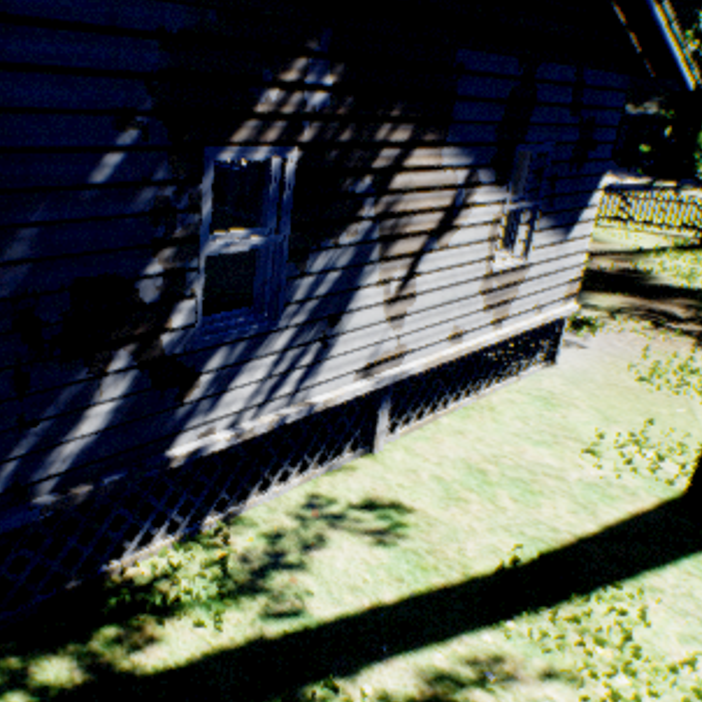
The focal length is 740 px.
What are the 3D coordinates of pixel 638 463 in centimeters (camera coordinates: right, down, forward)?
(350, 142, 968)

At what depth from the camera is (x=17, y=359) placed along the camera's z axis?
4.76 meters

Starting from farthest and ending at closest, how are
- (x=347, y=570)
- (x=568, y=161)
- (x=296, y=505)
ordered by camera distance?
(x=568, y=161) → (x=296, y=505) → (x=347, y=570)

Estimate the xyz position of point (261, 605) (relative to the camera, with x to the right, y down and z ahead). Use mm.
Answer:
(-769, 2137, 6100)

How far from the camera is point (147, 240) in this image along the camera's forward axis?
5345 mm

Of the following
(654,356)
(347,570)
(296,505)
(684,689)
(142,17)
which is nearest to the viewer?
(142,17)

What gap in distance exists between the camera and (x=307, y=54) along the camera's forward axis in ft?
20.0

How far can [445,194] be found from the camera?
27.6 ft

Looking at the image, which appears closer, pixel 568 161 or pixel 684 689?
pixel 684 689

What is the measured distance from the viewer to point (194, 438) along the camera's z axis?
20.9ft

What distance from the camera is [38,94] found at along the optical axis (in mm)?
4375

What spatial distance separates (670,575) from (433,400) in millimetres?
3514

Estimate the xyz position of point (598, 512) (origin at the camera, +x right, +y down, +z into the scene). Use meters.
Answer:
(2.64, 1.77, 8.38)

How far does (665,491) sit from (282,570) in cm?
492

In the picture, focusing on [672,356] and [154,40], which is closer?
[154,40]

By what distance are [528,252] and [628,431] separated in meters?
2.75

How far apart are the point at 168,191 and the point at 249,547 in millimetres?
3368

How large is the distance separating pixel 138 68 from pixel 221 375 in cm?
261

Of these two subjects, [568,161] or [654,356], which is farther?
[654,356]

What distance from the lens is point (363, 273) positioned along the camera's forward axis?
765cm

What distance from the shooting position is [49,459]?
5.20m

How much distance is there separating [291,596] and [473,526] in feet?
7.54

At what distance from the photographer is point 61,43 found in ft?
14.4
